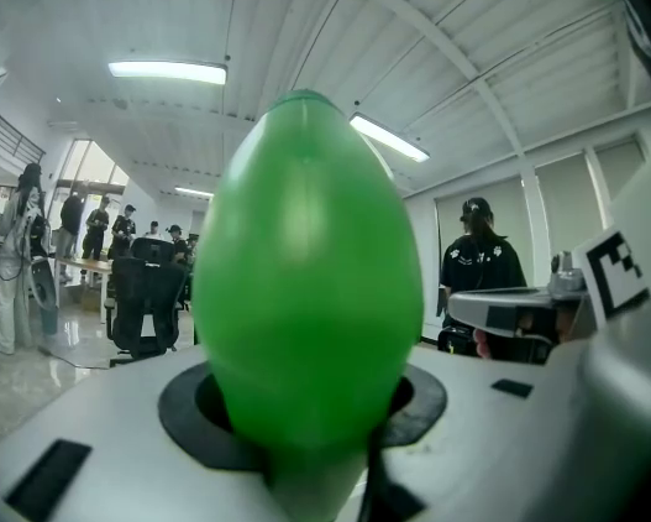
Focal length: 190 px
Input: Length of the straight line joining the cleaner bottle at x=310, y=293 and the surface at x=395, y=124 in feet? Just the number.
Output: 8.8
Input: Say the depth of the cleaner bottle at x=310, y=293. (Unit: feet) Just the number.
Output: 0.2
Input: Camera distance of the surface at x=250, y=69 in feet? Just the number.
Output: 3.8
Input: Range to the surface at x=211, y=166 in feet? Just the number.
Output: 9.6
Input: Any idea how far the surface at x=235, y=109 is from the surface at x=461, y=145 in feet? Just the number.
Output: 10.1
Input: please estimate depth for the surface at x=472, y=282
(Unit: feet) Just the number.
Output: 3.3
